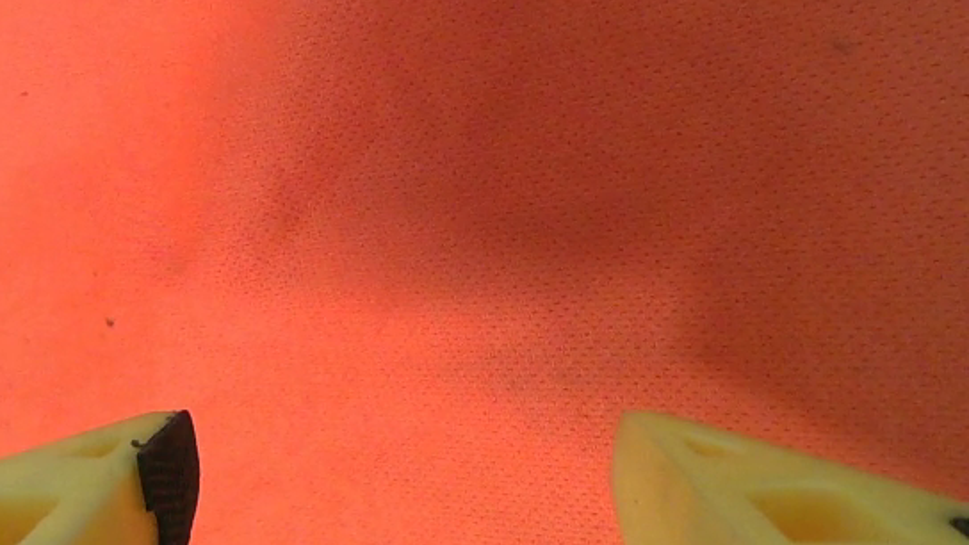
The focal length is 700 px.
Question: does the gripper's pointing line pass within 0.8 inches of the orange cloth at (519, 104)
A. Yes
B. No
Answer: B

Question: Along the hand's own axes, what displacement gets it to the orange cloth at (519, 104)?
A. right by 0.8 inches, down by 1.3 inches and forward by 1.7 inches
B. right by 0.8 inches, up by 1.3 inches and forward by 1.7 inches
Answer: B

